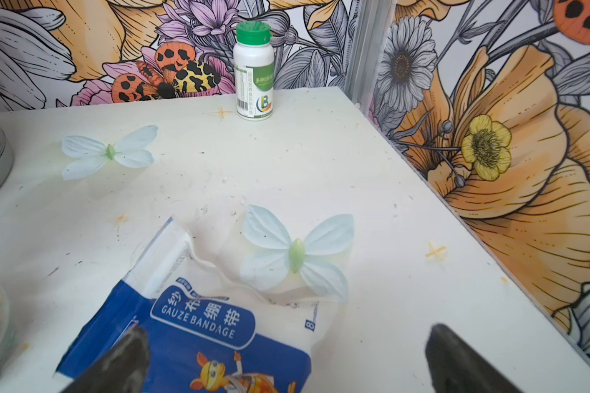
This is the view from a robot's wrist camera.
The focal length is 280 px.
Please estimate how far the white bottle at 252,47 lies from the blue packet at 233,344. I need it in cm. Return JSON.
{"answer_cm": 29.0}

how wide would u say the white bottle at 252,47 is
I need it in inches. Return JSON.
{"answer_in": 1.9}

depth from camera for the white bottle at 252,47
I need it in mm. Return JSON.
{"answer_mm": 330}

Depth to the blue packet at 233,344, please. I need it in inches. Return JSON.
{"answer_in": 5.8}

